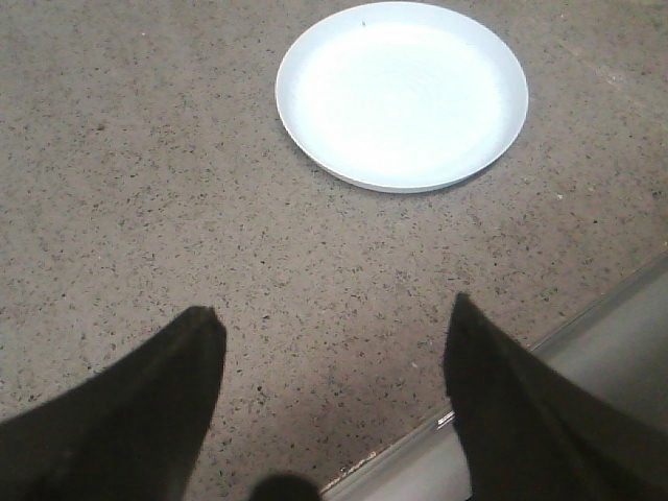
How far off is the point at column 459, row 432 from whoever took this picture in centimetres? 10.9 centimeters
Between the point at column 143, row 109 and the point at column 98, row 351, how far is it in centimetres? 18.8 centimeters
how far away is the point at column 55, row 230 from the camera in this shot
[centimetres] 34.3 centimeters
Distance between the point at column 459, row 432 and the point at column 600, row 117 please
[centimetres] 34.5 centimeters
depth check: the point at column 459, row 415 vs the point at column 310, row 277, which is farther the point at column 310, row 277
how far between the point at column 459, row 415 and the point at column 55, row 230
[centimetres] 31.8 centimeters
